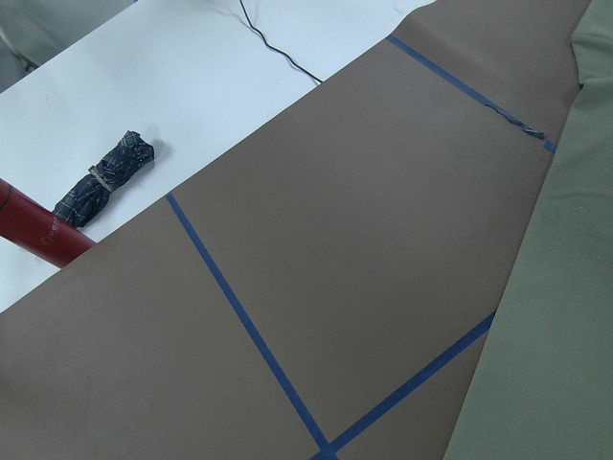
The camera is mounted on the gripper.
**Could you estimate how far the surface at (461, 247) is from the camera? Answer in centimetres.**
Approximately 48.6 centimetres.

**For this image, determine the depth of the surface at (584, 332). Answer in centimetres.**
It's 41.6 centimetres away.

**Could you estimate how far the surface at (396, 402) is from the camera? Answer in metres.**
I'd say 0.430 metres.

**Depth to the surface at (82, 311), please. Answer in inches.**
Looks like 22.5 inches.

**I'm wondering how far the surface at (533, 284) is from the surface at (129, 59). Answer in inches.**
They're about 36.3 inches apart.

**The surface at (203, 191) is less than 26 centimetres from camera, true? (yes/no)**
no

